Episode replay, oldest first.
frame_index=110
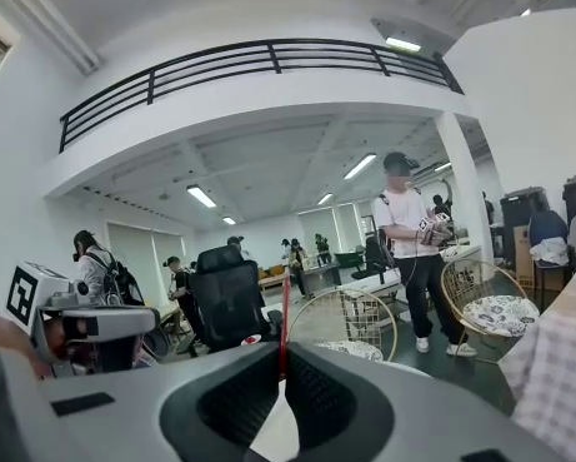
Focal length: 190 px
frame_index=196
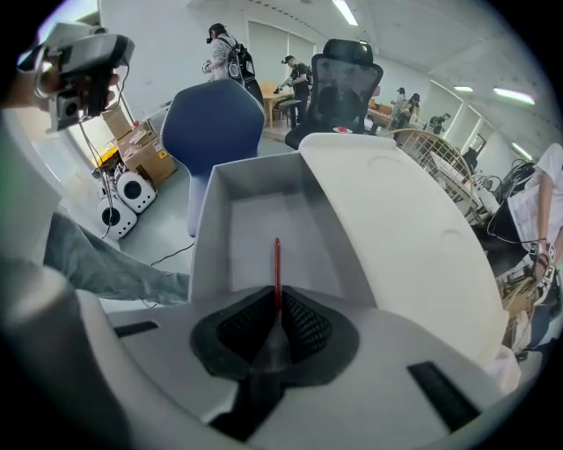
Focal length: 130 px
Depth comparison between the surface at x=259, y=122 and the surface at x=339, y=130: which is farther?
surface at x=339, y=130
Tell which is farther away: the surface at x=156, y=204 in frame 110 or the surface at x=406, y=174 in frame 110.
surface at x=156, y=204 in frame 110
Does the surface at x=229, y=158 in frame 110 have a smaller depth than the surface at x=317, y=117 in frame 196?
No
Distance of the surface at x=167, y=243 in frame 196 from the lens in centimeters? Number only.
87
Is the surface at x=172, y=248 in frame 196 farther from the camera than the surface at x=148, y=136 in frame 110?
No
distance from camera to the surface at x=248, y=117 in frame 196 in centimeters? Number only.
49
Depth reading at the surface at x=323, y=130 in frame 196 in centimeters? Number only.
87
